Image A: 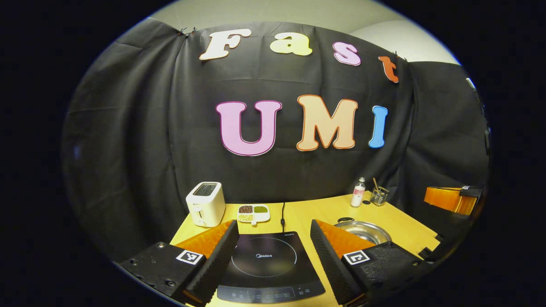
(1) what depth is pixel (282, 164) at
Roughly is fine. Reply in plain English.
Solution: 688mm from the camera.
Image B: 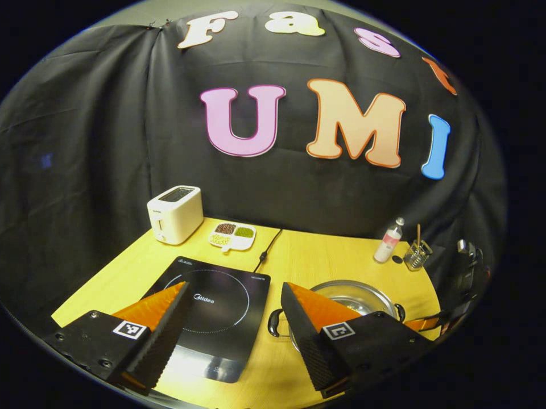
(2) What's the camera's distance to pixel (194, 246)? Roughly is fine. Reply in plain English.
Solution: That's 526mm.
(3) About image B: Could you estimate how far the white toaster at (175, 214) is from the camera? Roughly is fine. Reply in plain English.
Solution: Around 468mm.
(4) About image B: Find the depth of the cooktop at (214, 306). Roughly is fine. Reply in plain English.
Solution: Estimated at 299mm.
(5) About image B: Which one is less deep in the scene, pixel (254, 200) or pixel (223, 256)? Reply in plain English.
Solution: Pretty sure it's pixel (223, 256).
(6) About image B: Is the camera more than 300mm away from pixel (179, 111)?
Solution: yes
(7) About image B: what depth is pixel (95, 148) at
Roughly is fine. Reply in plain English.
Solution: Approximately 391mm.
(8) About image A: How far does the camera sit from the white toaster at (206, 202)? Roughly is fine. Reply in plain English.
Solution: Approximately 454mm.
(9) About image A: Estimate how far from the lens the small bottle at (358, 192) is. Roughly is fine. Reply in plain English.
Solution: 624mm from the camera.
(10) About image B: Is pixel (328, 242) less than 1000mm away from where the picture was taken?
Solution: yes
